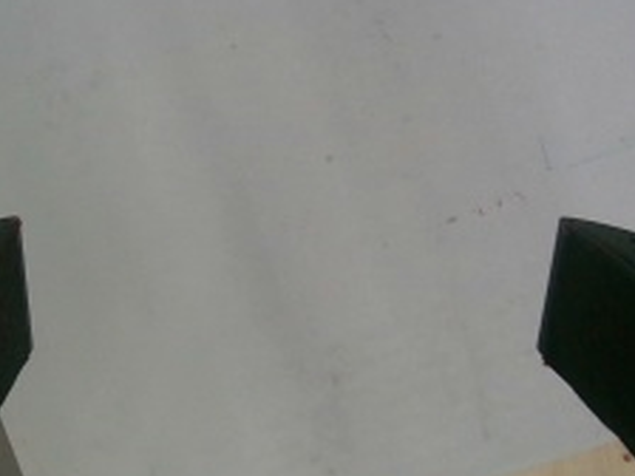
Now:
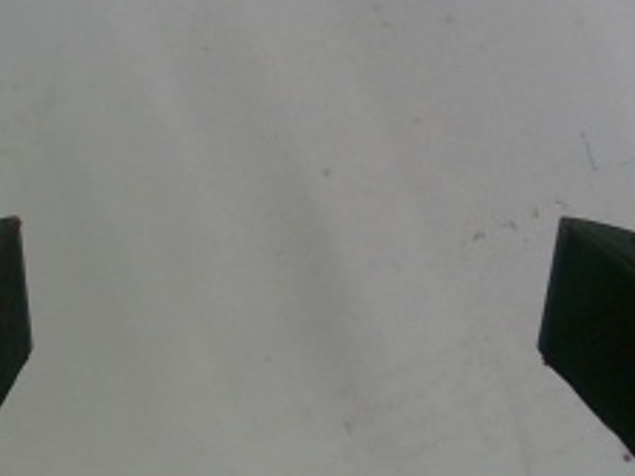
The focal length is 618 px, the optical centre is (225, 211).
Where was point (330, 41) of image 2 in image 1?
[337, 48]
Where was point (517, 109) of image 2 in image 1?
[488, 114]
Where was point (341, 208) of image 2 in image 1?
[339, 191]
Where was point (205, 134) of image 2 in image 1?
[226, 121]
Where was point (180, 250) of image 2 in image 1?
[198, 221]
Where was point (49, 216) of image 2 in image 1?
[84, 186]
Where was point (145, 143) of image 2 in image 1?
[174, 126]
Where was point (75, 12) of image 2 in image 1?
[118, 8]
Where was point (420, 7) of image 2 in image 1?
[414, 24]
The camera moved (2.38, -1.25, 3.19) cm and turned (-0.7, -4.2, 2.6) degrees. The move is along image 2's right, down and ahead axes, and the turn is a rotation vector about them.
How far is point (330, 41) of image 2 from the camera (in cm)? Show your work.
Same point in image 1: (337, 48)
Lens distortion: small
Without the rotation = (337, 48) rotated by (0.7, 4.2, -2.6) degrees = (377, 31)
Disparity in x = 377 - 330 = 47 px
Pixels from centre = 377 - 225 = 152 px
Depth = (focal length * move right - pixels from centre * move ahead) / disparity = (618 * 2.38 - 152 * 3.19) / 47 = (1470.84 - 484.88) / 47 = 985.96 / 47 = 21.0 cm
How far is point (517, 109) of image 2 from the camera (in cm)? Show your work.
Same point in image 1: (488, 114)
Lens distortion: small
Without the rotation = (488, 114) rotated by (0.7, 4.2, -2.6) degrees = (539, 89)
Disparity in x = 539 - 517 = 22 px
Pixels from centre = 539 - 225 = 314 px
Depth = (focal length * move right - pixels from centre * move ahead) / disparity = (618 * 2.38 - 314 * 3.19) / 22 = (1470.84 - 1001.66) / 22 = 469.18 / 22 = 21.3 cm
